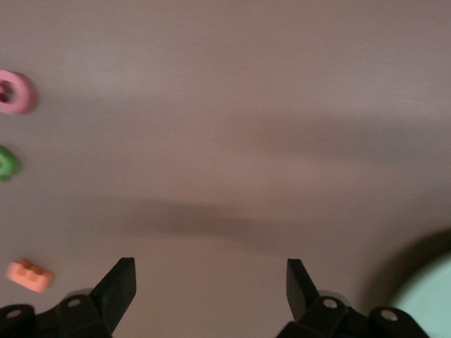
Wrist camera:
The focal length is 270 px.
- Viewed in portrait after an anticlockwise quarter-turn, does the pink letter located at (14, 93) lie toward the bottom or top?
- Bottom
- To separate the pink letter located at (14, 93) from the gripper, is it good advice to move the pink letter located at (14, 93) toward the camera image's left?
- Yes
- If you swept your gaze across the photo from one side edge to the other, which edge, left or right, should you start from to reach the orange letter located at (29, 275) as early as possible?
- Left
